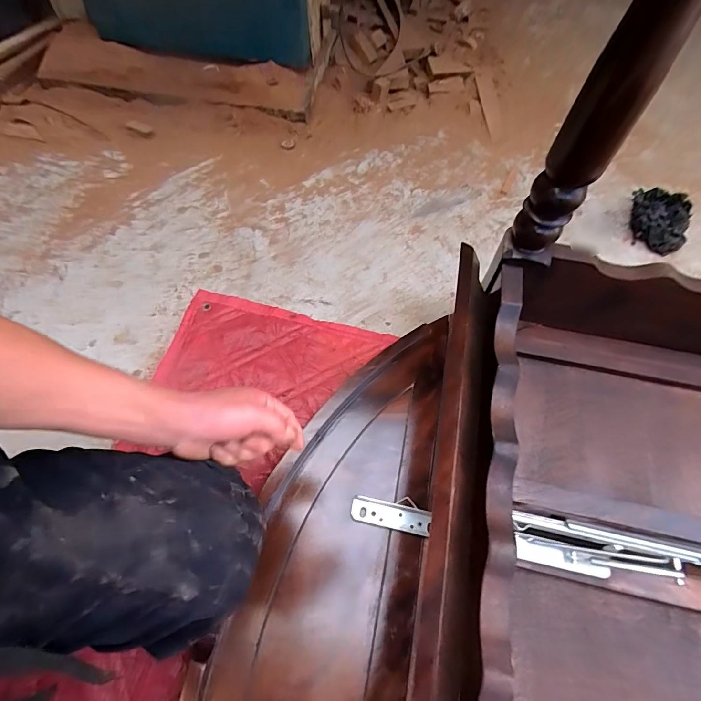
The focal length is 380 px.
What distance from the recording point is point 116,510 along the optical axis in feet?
1.005

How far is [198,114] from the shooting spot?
1.052 meters

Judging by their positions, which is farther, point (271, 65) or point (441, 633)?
point (271, 65)

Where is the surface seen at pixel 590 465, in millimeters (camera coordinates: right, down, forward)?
(398, 192, 628)

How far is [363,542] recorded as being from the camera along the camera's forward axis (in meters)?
0.548

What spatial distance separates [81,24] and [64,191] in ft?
1.750

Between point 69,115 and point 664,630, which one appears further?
point 69,115

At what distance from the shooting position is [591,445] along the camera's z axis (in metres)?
0.644

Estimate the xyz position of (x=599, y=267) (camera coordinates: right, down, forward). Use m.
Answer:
(0.387, -0.129, 0.591)

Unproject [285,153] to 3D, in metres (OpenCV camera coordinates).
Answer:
(-0.175, -0.528, 1.027)

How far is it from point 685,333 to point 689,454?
20.9 cm

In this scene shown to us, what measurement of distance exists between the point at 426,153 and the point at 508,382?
0.798 meters

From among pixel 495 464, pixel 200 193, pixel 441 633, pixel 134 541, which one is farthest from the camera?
pixel 200 193

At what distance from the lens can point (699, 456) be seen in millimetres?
637

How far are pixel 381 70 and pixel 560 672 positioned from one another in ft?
4.725

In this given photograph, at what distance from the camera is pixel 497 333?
542 mm

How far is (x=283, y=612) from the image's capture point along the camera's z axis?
51.1 centimetres

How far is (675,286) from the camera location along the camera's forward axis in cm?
58.5

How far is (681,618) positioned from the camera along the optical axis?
521 millimetres

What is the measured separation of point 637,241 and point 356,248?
0.639 meters

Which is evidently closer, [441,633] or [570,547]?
[441,633]

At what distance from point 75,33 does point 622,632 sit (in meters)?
1.786

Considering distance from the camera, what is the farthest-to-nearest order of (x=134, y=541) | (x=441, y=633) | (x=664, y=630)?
(x=664, y=630)
(x=441, y=633)
(x=134, y=541)
